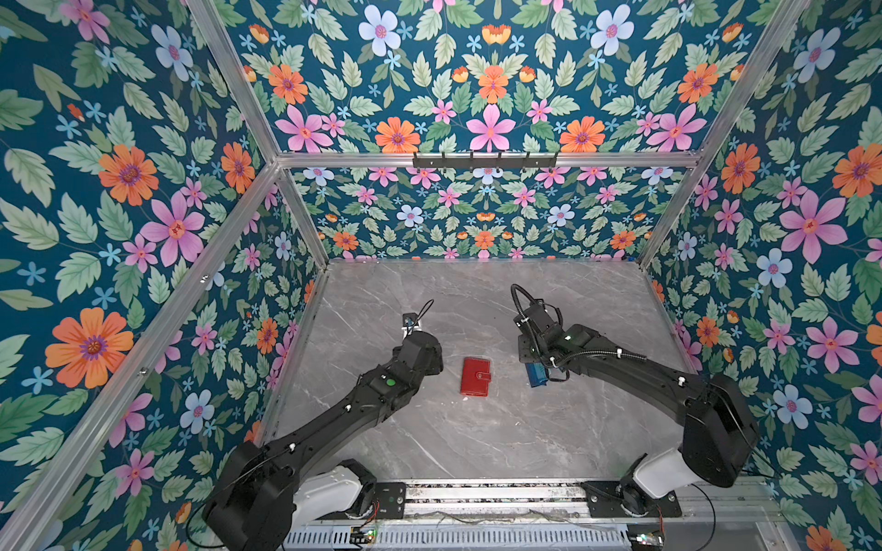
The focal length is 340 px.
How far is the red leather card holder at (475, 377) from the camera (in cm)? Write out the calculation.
Physical size ≈ 10.6 cm
Opposite edges: (473, 396), (477, 358)
Apparent size = √((477 − 473)² + (396 − 358)²) = 38 px
Depth = focal length × physical size ÷ apparent size = 340 × 10.6 ÷ 38 = 94.8 cm
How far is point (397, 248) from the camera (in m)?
1.236
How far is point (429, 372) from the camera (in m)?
0.769
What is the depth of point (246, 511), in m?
0.403
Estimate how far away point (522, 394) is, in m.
0.919
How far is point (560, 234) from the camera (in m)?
1.188
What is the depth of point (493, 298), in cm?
113.5
